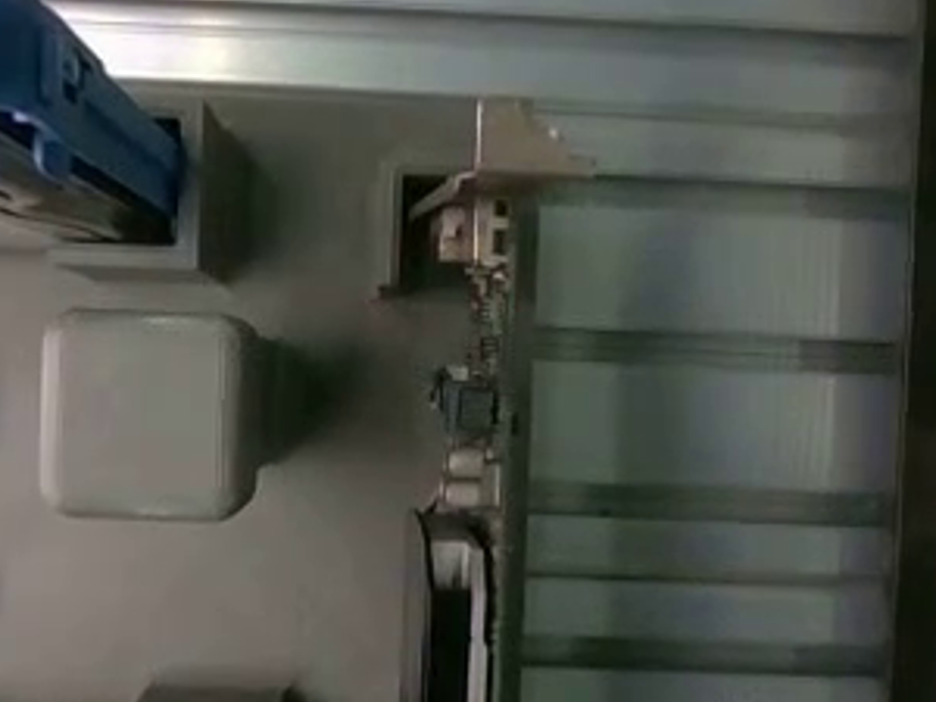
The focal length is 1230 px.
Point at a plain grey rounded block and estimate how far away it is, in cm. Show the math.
Pixel: (157, 416)
Endpoints: (42, 416), (260, 416)
Span in pixels = 260 − 42 = 218 px
True span ≈ 3.0 cm
Distance from the camera = focal length × true span ÷ span in pixels = 1230 × 3.0 ÷ 218 = 16.9 cm
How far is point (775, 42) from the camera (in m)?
0.31
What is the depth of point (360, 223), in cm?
31.0
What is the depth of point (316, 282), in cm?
31.0
